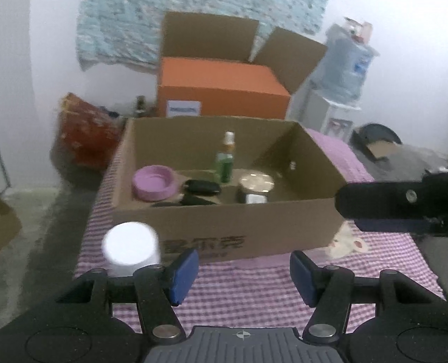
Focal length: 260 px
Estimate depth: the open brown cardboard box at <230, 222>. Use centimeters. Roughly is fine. 29 cm
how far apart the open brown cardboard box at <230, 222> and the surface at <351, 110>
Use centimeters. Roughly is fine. 141 cm
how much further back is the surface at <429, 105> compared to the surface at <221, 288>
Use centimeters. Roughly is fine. 142 cm
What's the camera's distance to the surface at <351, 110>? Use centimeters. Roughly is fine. 140 cm
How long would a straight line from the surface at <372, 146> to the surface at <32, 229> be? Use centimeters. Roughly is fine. 203 cm
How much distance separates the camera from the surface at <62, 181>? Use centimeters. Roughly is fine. 106 cm
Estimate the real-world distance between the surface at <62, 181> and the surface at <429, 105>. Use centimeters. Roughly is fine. 271 cm
